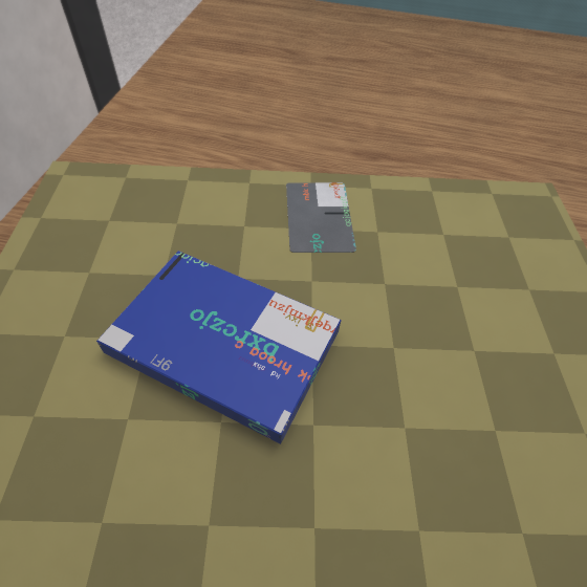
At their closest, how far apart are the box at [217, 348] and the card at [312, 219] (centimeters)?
5.2

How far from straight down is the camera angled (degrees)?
37

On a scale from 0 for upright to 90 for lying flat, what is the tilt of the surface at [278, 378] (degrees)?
90

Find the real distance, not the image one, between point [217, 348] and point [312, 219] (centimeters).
15.2

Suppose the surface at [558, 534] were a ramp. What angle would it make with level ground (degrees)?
0

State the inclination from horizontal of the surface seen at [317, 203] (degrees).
0

